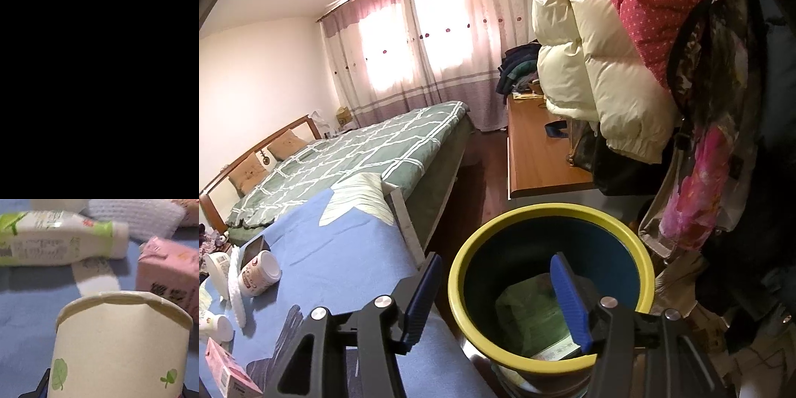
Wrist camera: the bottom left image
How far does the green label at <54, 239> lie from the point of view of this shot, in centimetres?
Somewhere near 20.2 centimetres.

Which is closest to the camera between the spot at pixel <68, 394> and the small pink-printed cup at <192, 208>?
The nearer one is the spot at pixel <68, 394>.

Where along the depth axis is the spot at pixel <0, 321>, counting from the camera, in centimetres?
18.2 centimetres.

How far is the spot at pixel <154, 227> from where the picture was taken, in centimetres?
It's roughly 24.9 centimetres from the lens.

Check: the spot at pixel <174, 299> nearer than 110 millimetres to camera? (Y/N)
N

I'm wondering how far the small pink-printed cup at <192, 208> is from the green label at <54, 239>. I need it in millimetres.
Approximately 197 millimetres.

